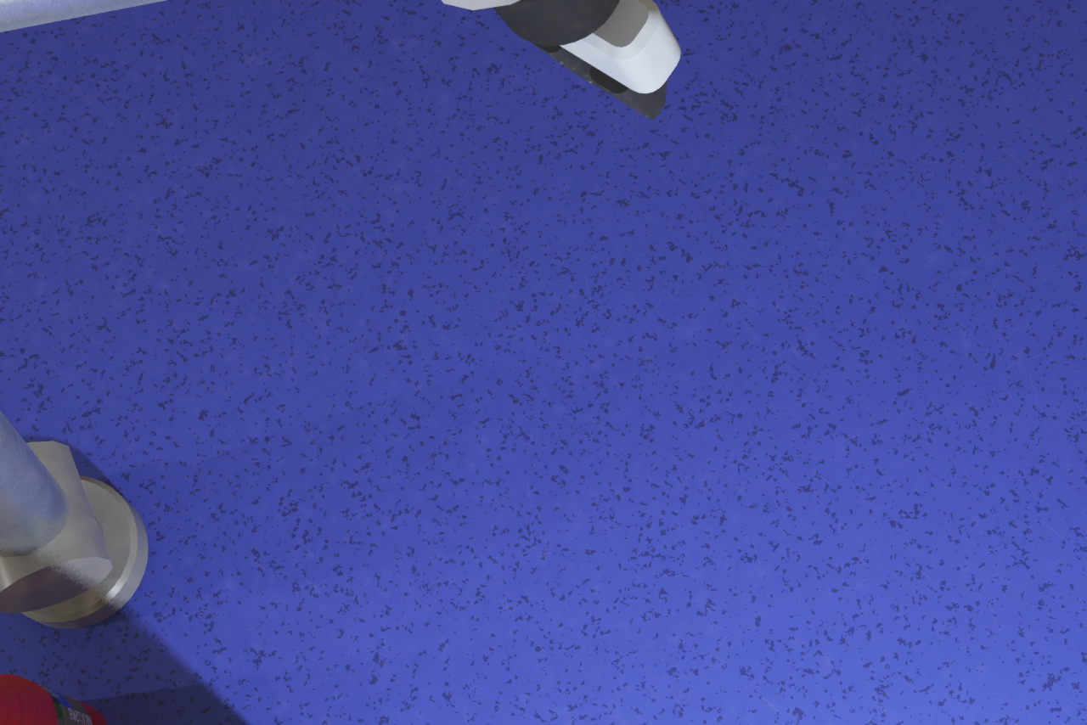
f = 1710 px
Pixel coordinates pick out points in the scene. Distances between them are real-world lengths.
spatial distance the point at 554,64 to the point at 39,570: 1.9 ft
nearer to lens (the point at 656,109 / the point at 554,64): the point at 656,109
the point at 618,112 to the point at 72,603 dist: 1.9 ft
the point at 58,711 distance from lens: 3.8 ft
the point at 39,570 distance from viewpoint: 3.8 ft
viewer distance to the point at 143,274: 4.5 ft
the point at 618,112 range from camera: 4.6 ft
